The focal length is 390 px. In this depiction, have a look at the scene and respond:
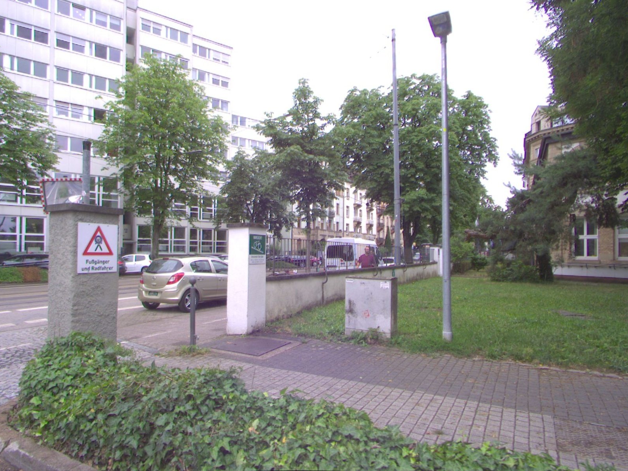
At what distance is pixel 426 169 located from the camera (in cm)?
2770

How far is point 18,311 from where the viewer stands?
9.70 m

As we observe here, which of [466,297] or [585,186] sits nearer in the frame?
[466,297]

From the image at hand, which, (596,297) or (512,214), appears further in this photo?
(512,214)

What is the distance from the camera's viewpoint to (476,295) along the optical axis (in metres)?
11.9

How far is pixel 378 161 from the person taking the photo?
1161 inches

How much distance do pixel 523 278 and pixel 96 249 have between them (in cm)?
1822

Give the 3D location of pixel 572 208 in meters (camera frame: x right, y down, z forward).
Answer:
(9.50, -0.95, 14.66)

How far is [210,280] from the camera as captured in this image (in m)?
10.9

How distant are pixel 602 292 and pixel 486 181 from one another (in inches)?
778

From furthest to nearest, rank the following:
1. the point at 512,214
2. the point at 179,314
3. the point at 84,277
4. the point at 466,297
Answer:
the point at 512,214
the point at 466,297
the point at 179,314
the point at 84,277

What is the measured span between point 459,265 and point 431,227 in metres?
18.7

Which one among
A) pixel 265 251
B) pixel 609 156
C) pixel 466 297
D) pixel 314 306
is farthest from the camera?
pixel 609 156

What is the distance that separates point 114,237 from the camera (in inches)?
171

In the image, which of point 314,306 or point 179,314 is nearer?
point 314,306

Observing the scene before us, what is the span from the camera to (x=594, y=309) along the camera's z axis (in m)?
9.78

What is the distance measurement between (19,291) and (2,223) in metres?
25.0

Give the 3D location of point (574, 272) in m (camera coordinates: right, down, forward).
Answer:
(13.04, 1.81, 19.87)

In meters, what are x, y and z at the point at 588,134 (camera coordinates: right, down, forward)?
(6.01, -2.12, 8.78)

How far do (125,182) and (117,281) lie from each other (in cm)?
3396

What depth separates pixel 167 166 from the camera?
32.8 metres

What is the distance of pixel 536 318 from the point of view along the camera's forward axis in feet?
26.1

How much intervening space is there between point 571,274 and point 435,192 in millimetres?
10478
